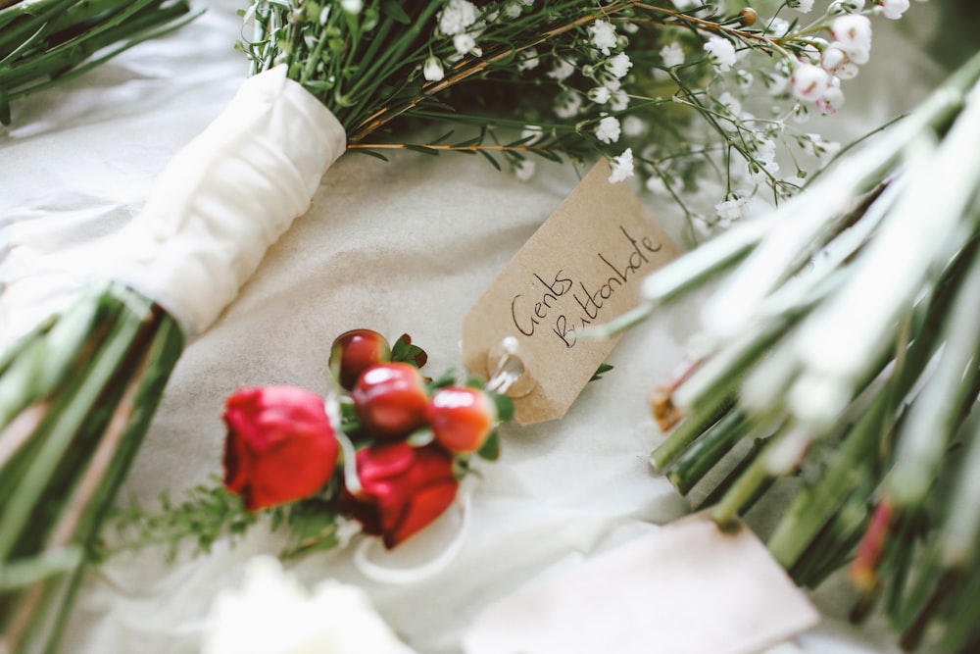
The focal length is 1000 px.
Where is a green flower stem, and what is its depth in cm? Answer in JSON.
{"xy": [690, 273], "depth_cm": 21.8}
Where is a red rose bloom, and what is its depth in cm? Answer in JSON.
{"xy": [277, 445], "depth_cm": 23.2}
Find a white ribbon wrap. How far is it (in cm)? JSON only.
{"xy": [228, 199], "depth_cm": 26.8}
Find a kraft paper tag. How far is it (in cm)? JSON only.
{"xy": [566, 294], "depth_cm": 30.2}
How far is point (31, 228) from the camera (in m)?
0.28
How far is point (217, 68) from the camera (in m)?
0.35
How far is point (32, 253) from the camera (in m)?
0.28
